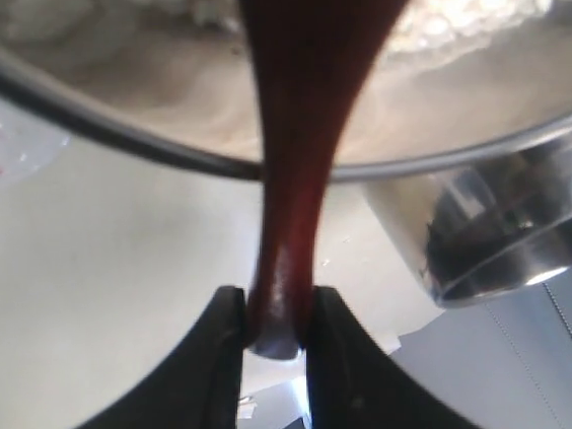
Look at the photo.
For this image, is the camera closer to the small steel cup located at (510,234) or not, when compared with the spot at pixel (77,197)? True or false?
true
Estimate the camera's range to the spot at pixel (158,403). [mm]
roughly 72 millimeters
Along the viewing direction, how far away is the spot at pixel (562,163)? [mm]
roughly 94 millimeters
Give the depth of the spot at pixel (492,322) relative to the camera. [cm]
roughly 94.7 centimeters
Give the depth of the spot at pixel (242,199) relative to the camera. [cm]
roughly 21.3 centimeters
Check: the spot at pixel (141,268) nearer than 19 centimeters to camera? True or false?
false
